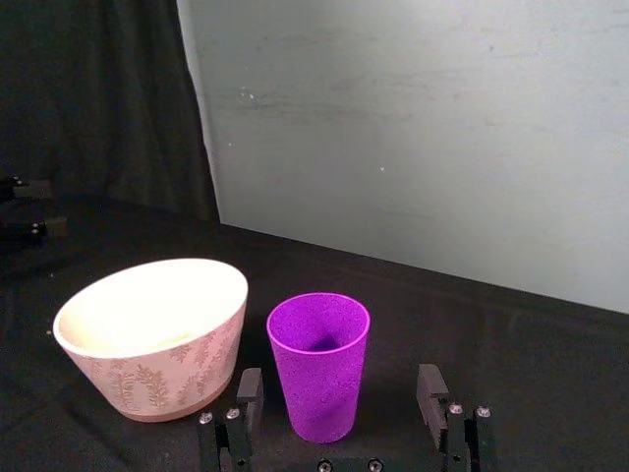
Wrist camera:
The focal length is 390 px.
What distance is the point at (316, 201) from the camera at, in centimeters? -> 87.4 centimeters
What distance separates the point at (441, 111) from the camera, in centimeters? -> 66.6 centimeters
Looking at this photo, is the point at (565, 152) farther from the camera than the point at (412, 100)? Reply YES or NO. -> NO
Between the point at (501, 23) and the point at (232, 313), what's closest to the camera? -> the point at (232, 313)
In three-dimensional space, how far apart are the point at (316, 201) and the point at (335, 277), in centimeters? -> 43.9 centimeters
Compute the norm of the vector from the point at (501, 23) to the point at (565, 152). Measure in centimeters. -> 22.0 centimeters
From the point at (441, 111), how far is the point at (232, 313), in centimeters? -> 55.8 centimeters
distance from camera to the point at (335, 277), in centimeters? -> 45.5 centimeters
